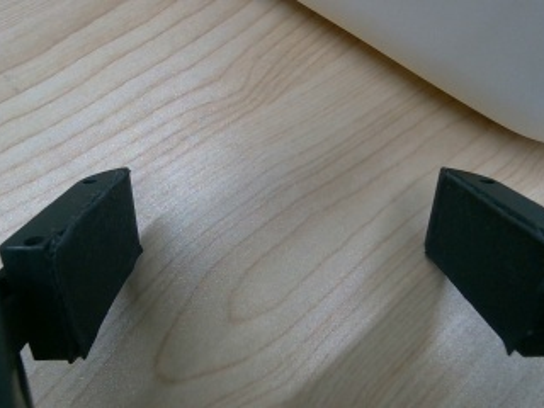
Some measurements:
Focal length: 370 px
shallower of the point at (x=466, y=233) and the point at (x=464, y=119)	point at (x=466, y=233)
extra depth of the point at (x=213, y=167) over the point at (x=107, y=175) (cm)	2.9
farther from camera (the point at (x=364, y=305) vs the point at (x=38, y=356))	point at (x=364, y=305)
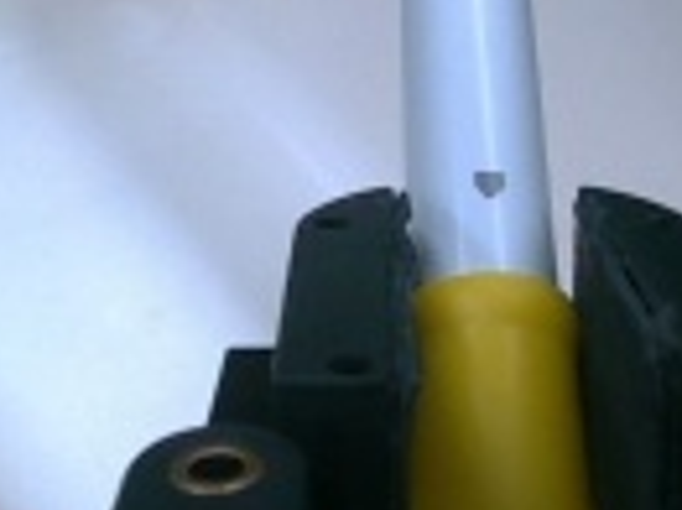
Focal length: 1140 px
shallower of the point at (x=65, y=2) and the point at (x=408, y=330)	point at (x=408, y=330)
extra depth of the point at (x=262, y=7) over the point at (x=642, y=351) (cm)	27.6
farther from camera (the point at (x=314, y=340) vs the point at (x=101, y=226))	point at (x=101, y=226)
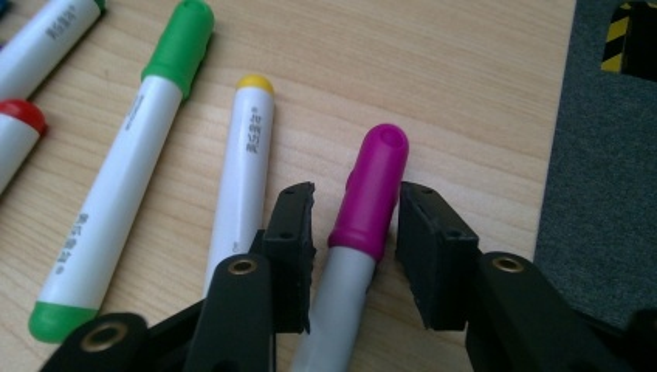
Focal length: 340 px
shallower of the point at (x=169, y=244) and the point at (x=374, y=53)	point at (x=169, y=244)
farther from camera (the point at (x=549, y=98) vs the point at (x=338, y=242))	point at (x=549, y=98)
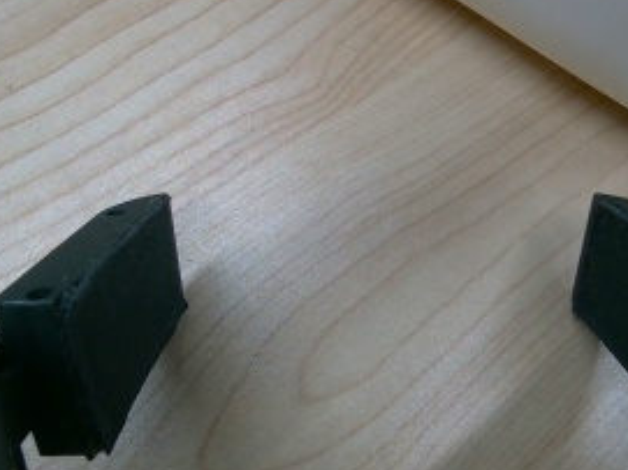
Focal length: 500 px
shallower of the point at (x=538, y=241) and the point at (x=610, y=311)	point at (x=610, y=311)
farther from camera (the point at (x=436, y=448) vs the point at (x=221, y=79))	point at (x=221, y=79)
